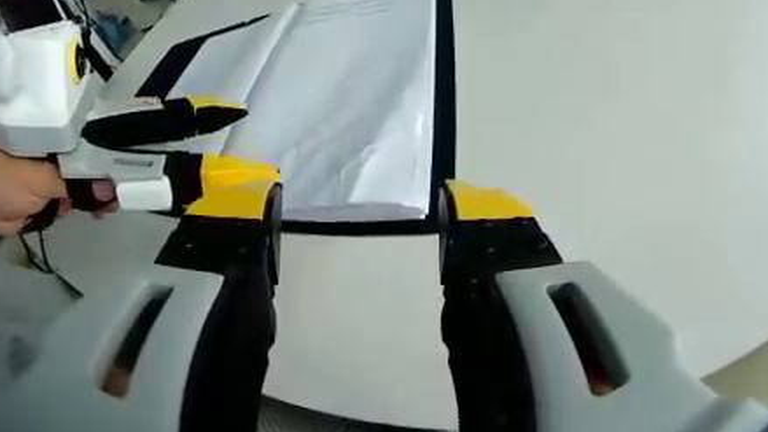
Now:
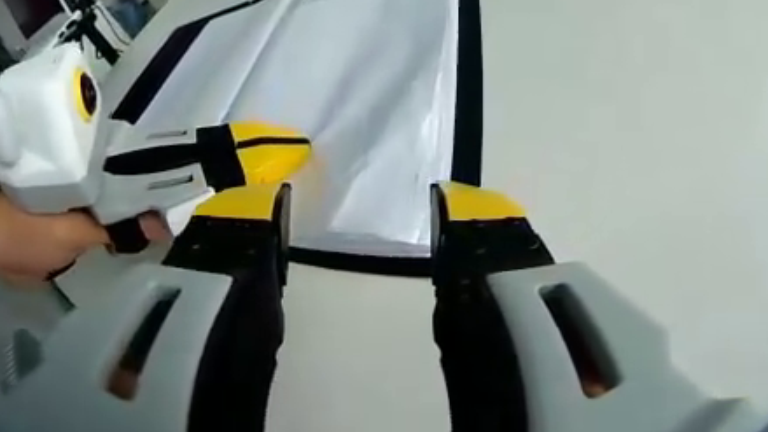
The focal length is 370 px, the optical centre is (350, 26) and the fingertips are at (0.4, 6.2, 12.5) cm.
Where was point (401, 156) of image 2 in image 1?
[395, 148]
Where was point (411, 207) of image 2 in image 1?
[407, 186]
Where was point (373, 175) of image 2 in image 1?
[371, 164]
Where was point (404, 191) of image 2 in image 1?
[400, 175]
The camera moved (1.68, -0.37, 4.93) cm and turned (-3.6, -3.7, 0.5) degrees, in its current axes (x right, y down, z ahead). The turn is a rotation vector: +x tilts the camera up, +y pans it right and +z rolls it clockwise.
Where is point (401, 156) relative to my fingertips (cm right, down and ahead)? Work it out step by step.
In image 1: (395, 148)
Lens distortion: small
With the camera's turn undone = (395, 148) rotated by (3.6, 3.7, -0.5) degrees = (419, 123)
Shift in y = 123 - 156 = -33 px
Pixels from centre = 123 - 26 = 97 px
Depth = (focal length · move down - pixels from centre · move ahead) / shift = (370 · (-0.37) - 97 · 4.93) / (-33) = (-136.9 - 478.21) / (-33) = -615.11 / (-33) = 18.6 cm
Right of the camera ≈ 2.7 cm
Down from the camera ≈ 6.9 cm
From the fingertips = (right, down, depth) - fingertips = (2.7, 6.9, 18.6) - (0.4, 6.2, 12.5) = (2.3, 0.7, 6.1) cm
Between the fingers? no
